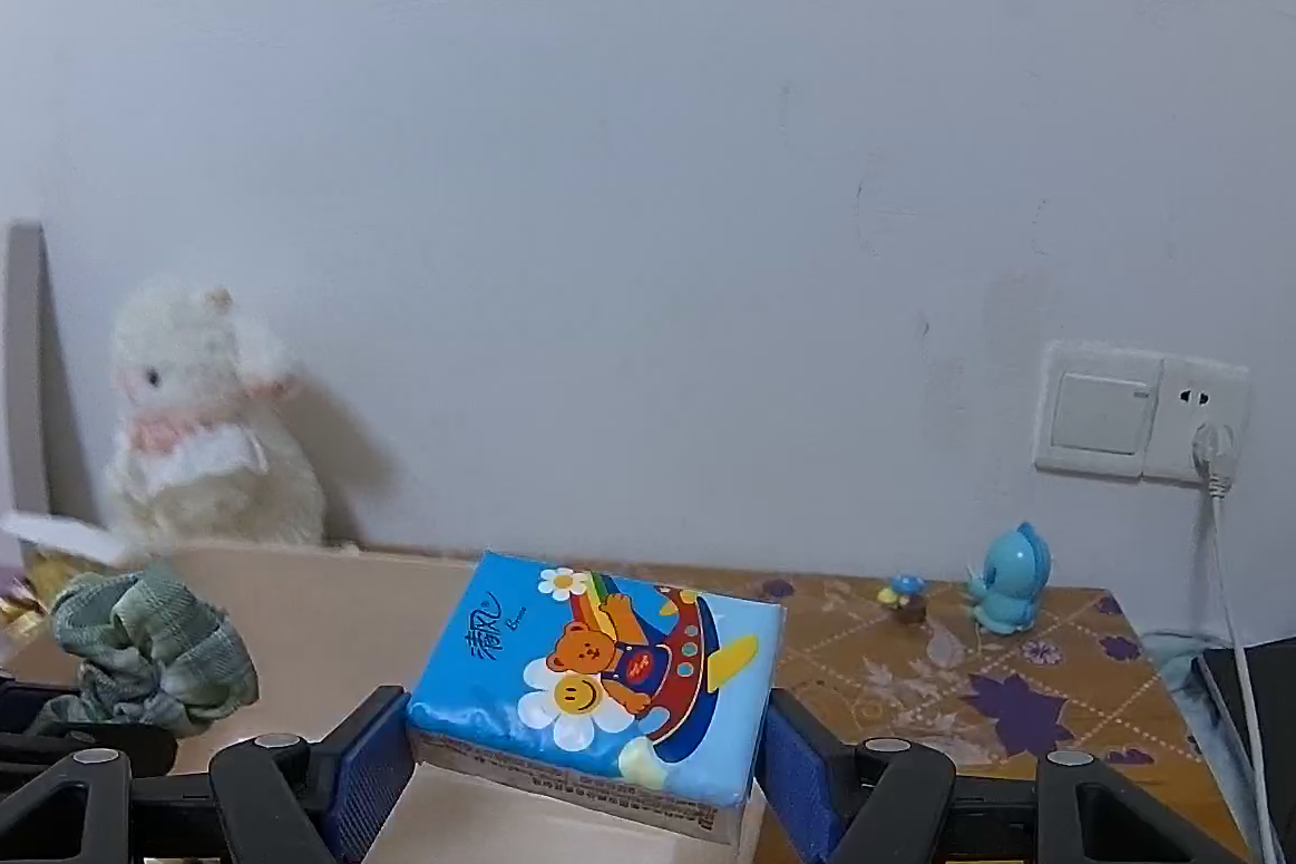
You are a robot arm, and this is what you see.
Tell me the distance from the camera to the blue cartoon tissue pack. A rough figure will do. 5 inches
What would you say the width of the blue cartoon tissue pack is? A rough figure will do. 2 inches
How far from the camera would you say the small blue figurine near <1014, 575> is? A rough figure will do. 19 inches
